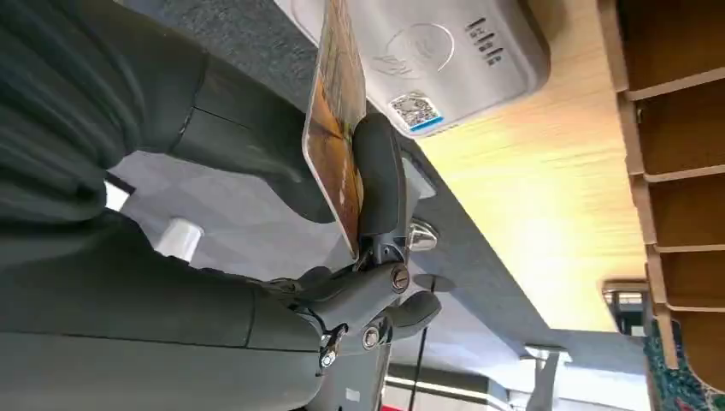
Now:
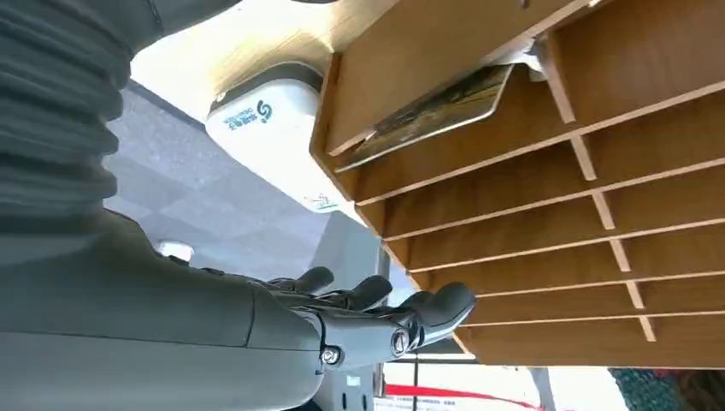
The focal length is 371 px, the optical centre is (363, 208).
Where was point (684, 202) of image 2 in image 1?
out of view
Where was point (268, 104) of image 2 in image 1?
out of view
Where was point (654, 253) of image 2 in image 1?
out of view
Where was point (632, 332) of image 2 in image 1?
out of view
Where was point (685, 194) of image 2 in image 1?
out of view
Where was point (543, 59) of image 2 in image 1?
out of view
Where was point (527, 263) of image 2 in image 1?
out of view
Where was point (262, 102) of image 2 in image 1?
out of view
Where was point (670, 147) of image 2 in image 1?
out of view
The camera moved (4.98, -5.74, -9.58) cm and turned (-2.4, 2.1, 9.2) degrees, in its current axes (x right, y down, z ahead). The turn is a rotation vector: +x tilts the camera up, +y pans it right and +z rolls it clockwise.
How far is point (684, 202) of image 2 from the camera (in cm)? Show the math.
In image 1: out of view, so can't triangulate
Depth by eye ≈ 13.6 cm
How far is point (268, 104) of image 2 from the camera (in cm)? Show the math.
In image 1: out of view, so can't triangulate
Depth by eye ≈ 21.0 cm
